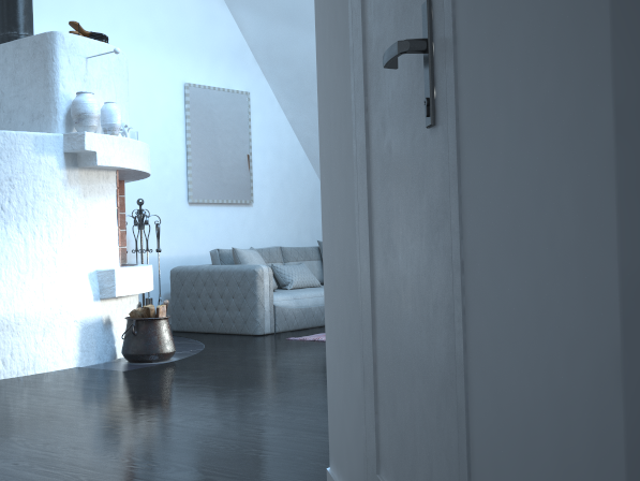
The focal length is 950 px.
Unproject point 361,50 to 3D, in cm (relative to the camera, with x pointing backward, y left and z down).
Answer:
(-230, -10, -45)

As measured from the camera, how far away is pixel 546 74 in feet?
3.71

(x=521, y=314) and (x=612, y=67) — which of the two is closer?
(x=612, y=67)

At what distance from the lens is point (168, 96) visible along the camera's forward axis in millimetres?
9183

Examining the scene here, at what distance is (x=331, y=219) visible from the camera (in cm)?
293

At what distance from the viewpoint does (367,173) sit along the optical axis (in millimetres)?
2293

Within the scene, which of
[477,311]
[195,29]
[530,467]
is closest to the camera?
[530,467]

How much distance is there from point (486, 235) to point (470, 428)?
32cm

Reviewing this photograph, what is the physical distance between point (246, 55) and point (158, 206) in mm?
2128

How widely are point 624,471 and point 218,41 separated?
9.21 m

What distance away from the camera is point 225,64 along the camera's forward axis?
388 inches

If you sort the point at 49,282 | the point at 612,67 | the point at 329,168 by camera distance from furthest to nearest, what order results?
the point at 49,282 → the point at 329,168 → the point at 612,67

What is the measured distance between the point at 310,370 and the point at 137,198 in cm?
356

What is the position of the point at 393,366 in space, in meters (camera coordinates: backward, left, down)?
(-2.08, -0.16, 0.27)

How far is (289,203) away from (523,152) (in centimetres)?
947

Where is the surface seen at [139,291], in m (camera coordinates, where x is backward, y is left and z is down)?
(-6.94, 1.33, 0.38)

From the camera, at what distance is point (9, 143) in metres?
6.10

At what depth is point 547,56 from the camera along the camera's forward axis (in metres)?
1.13

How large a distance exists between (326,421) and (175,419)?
2.31 feet

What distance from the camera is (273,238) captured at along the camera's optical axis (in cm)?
1043

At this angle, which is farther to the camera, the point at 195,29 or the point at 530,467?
the point at 195,29

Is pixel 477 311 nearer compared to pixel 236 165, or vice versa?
pixel 477 311

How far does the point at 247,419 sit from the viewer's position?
4.31 metres
